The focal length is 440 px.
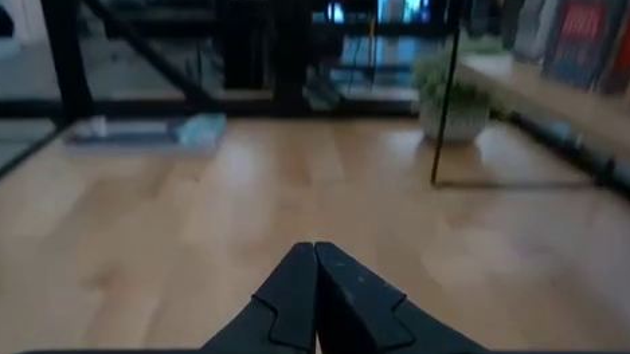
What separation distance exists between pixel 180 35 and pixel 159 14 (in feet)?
0.244

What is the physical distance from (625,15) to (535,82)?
69 millimetres

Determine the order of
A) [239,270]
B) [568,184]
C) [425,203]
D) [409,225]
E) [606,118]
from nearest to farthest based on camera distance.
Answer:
1. [606,118]
2. [239,270]
3. [409,225]
4. [425,203]
5. [568,184]

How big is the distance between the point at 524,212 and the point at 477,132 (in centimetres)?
20.0

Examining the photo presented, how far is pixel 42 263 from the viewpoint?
0.354m

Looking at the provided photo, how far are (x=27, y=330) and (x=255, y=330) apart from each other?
30.7 cm

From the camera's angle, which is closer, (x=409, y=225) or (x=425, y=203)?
(x=409, y=225)

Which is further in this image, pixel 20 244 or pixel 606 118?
pixel 20 244

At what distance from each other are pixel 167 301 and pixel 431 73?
1.500 ft

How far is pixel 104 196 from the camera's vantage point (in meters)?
0.471

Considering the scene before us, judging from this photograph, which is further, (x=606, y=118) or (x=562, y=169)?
(x=562, y=169)

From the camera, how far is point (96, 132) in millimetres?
637

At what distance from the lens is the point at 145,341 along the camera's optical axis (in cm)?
28.5

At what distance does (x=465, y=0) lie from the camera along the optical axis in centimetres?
242.3

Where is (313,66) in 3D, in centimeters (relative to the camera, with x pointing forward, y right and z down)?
(73.5, -0.4, -18.4)

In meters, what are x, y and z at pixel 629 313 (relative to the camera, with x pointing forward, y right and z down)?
(0.339, 0.231, 0.101)

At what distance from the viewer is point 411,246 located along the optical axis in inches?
16.06

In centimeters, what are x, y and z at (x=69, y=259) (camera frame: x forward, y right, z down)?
(36.2, -21.6, 7.3)

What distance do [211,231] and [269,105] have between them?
14.71 inches

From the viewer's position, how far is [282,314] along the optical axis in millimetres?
68

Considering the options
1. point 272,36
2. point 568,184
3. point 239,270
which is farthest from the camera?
point 272,36

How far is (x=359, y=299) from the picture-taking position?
0.074m

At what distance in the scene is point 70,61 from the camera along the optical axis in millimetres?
685
